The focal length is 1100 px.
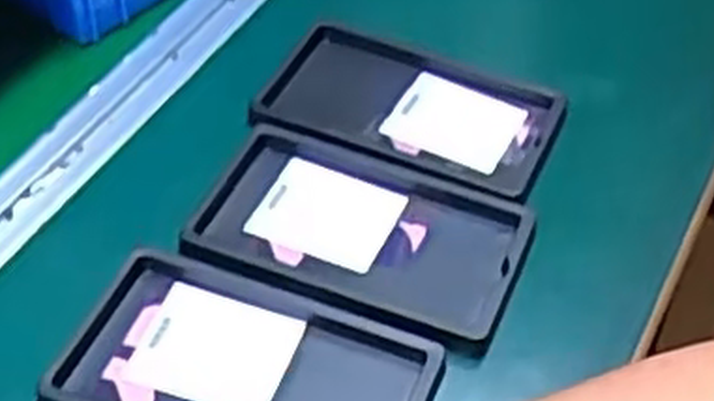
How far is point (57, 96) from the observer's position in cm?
64.0

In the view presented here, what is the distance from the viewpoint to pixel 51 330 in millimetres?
528

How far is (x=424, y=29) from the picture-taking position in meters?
1.077

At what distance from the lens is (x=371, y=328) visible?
509mm

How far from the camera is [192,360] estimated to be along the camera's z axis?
511 millimetres

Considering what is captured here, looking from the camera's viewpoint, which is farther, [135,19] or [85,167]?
[135,19]

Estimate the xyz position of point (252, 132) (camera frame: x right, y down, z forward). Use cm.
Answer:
(-5.7, -3.7, 60.3)

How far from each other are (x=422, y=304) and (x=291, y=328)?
0.208ft

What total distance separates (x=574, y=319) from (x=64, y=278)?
9.90 inches

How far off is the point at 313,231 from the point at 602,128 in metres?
0.176

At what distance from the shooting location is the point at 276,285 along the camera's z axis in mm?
525

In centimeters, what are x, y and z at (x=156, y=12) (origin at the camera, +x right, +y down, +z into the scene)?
(-12.2, -11.5, 68.3)

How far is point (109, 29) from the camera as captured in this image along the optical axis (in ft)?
2.239

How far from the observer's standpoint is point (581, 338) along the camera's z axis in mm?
528

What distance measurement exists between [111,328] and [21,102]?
0.583 ft

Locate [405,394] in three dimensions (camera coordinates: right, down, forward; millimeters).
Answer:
(22, 88, 493)

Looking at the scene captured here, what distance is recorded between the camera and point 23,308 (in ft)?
1.756

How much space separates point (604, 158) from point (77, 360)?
297mm

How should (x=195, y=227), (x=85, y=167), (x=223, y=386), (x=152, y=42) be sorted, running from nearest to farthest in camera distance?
(x=223, y=386) < (x=195, y=227) < (x=85, y=167) < (x=152, y=42)

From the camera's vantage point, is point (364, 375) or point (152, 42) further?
point (152, 42)

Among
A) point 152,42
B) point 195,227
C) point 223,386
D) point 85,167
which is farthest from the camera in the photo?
point 152,42

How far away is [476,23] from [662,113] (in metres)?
0.562

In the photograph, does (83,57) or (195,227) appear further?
(83,57)
